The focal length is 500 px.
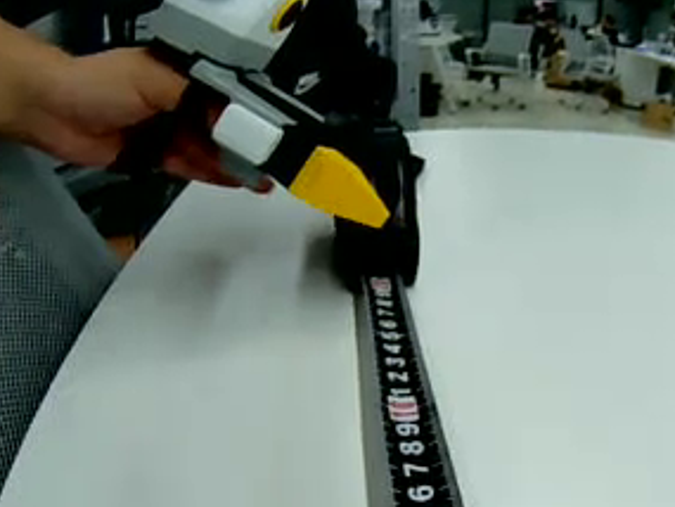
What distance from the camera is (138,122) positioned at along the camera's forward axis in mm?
287

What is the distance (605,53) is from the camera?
4414 mm

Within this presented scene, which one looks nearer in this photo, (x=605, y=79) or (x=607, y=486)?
(x=607, y=486)

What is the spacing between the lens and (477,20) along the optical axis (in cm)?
496.8

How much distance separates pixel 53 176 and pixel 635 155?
0.59m

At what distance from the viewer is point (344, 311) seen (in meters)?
0.28

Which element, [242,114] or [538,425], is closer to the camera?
[538,425]

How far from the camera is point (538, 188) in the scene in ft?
1.36

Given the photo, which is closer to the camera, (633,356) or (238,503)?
(238,503)

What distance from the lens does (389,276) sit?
0.28 meters

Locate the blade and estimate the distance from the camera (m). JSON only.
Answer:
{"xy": [415, 491], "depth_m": 0.144}

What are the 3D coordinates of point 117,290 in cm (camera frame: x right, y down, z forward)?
(-16.3, 1.8, 34.6)

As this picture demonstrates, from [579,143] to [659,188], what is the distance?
165 mm

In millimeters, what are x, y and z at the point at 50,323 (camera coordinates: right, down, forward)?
(-205, 34, 314)

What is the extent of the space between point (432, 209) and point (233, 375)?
21.9 cm

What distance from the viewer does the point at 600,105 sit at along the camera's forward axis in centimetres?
418.3

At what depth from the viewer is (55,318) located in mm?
319

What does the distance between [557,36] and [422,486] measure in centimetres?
555.4
